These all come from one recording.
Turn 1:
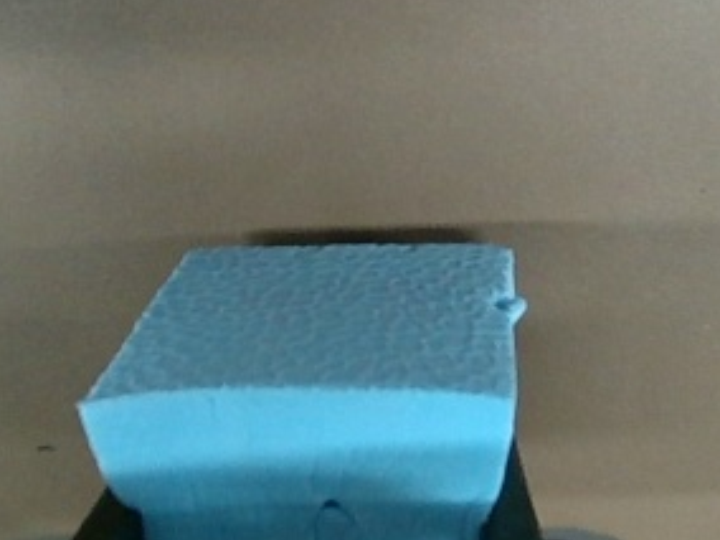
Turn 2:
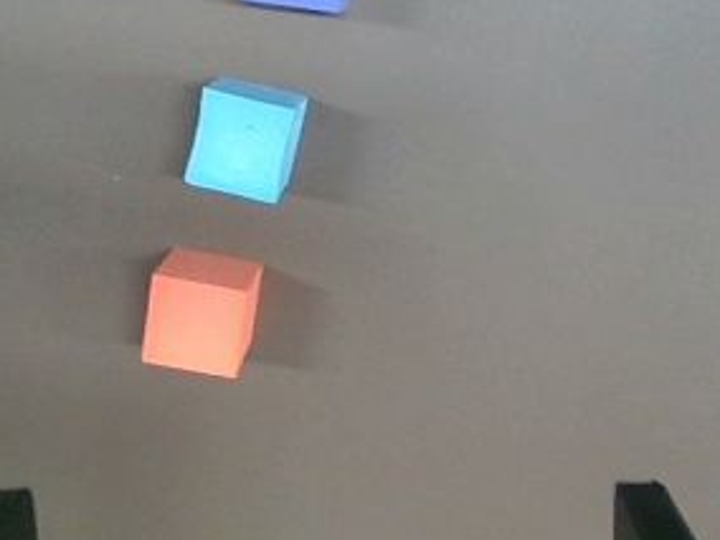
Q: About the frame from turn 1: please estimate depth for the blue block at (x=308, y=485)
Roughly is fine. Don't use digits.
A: five inches
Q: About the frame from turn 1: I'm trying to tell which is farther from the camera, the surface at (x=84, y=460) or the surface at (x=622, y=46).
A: the surface at (x=84, y=460)
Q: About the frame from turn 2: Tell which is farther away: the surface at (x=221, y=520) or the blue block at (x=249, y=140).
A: the surface at (x=221, y=520)
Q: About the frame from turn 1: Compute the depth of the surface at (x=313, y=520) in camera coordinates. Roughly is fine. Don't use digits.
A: five inches
